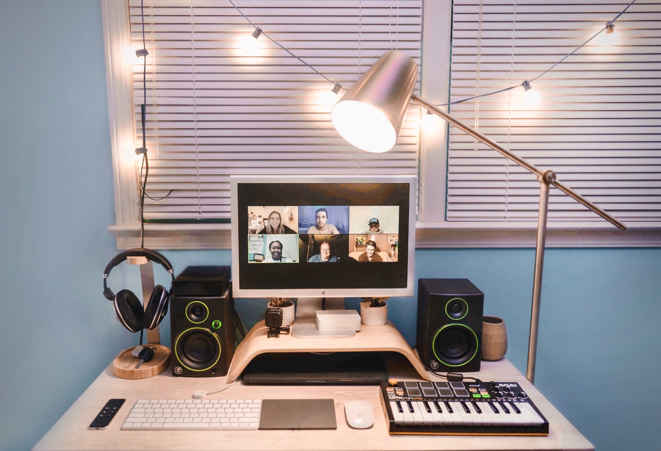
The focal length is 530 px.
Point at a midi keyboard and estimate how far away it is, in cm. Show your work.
Pixel: (461, 408)
Edge pixels: (383, 405), (544, 418)
Apparent size = √((544 - 383)² + (418 - 405)²) = 162 px
Actual size ≈ 32.2 cm
Distance from the camera = focal length · actual size / apparent size = 530 · 32.2 / 162 = 105.3 cm
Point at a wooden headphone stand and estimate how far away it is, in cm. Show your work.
Pixel: (152, 335)
Edge pixels: (141, 377), (145, 257)
Apparent size = √((145 - 141)² + (377 - 257)²) = 120 px
Actual size ≈ 28.6 cm
Distance from the camera = focal length · actual size / apparent size = 530 · 28.6 / 120 = 126.3 cm
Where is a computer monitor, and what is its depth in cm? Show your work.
Pixel: (322, 235)
Edge pixels: (233, 238), (414, 234)
Apparent size = √((414 - 233)² + (238 - 234)²) = 181 px
Actual size ≈ 42.3 cm
Distance from the camera = focal length · actual size / apparent size = 530 · 42.3 / 181 = 123.9 cm
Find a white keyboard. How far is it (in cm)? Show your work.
Pixel: (194, 414)
Edge pixels: (127, 416), (260, 411)
Apparent size = √((260 - 127)² + (416 - 411)²) = 133 px
Actual size ≈ 27.0 cm
Distance from the camera = focal length · actual size / apparent size = 530 · 27.0 / 133 = 107.6 cm
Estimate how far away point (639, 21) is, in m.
1.384
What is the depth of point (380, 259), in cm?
126.0
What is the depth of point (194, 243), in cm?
140.8
